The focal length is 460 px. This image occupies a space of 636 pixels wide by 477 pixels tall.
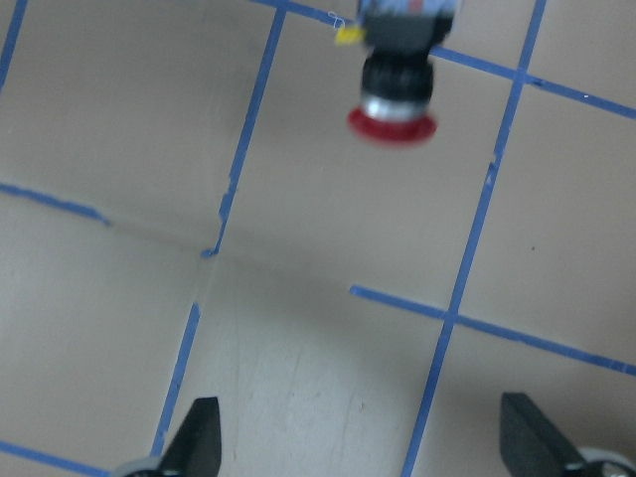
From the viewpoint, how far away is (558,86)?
0.451 m

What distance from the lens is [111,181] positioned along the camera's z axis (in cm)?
43.9

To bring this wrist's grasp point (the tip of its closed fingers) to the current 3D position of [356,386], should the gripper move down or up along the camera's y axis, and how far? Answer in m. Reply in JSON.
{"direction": "down", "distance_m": 0.084}

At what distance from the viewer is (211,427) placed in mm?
134

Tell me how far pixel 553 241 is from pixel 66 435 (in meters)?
0.507

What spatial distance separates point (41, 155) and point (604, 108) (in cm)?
54.7

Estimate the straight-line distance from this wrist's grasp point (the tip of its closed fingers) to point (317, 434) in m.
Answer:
0.315

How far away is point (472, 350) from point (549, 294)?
0.305 ft

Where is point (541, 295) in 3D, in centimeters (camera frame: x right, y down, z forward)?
(21.6, 5.4, 45.2)

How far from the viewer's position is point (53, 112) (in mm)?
437

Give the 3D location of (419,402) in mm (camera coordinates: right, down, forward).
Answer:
(97, 159, 449)

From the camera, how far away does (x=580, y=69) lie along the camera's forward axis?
45.1 cm

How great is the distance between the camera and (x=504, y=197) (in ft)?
1.477

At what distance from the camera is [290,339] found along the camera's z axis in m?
0.445

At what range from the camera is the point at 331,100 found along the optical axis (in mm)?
445

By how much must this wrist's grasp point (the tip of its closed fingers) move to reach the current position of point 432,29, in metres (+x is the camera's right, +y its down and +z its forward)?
(0.045, -0.166, 0.076)

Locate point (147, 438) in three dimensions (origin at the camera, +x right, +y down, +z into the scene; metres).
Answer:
(-0.166, 0.191, 0.442)

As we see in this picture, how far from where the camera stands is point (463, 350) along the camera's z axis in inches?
17.72

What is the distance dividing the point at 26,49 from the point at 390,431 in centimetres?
50.7

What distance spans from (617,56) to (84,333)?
1.915ft

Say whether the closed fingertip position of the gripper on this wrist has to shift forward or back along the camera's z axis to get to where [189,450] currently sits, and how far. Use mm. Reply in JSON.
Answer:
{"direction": "back", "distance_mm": 46}

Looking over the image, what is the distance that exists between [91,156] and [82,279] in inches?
4.64
